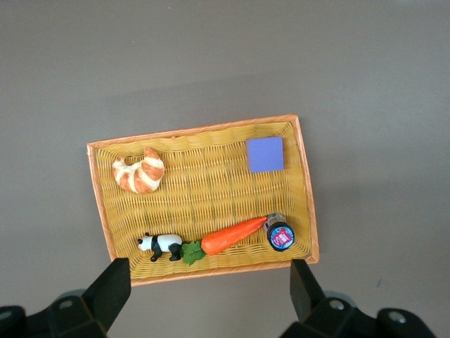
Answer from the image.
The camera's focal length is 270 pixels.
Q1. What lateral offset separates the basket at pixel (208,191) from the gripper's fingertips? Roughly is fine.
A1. For the basket: 3 cm to the left.

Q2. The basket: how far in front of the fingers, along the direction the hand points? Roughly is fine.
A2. Roughly 40 cm ahead of the tips.

